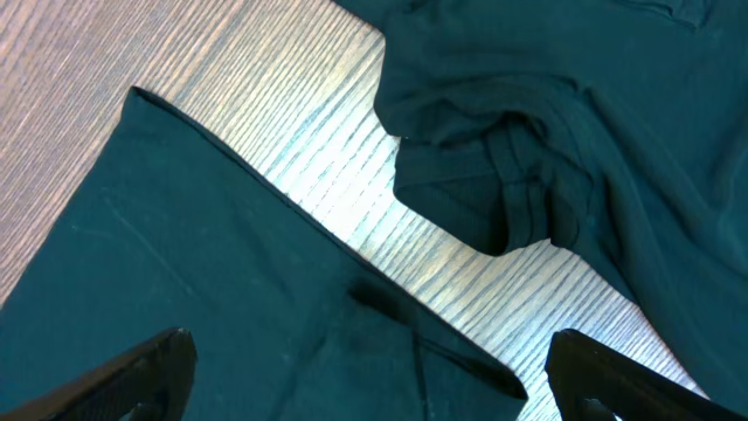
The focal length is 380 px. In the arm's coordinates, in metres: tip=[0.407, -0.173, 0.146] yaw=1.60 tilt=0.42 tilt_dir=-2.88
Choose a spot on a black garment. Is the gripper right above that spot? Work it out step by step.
Black garment: pixel (182, 247)
Where the gripper would land: (395, 257)
Gap right in the picture: about -0.148 m
Gap up in the picture: about 0.002 m
Picture right, in the arm's axes = (cos(yaw), sin(yaw)) = (cos(1.60), sin(1.60)) = (-0.029, 1.000)
Picture up, in the arm's axes = (-sin(yaw), cos(yaw)) = (-1.000, -0.029)
Move = gap right * picture right + gap up * picture up = -0.148 * (-0.029, 1.000) + 0.002 * (-1.000, -0.029) = (0.002, -0.148) m
Goal = tip + move = (0.407, -0.173) + (0.002, -0.148) = (0.409, -0.321) m
Distance to move = sqrt(0.002^2 + (-0.148)^2) = 0.148 m
Lined up (within 0.02 m)? 0.148 >= 0.02, so no
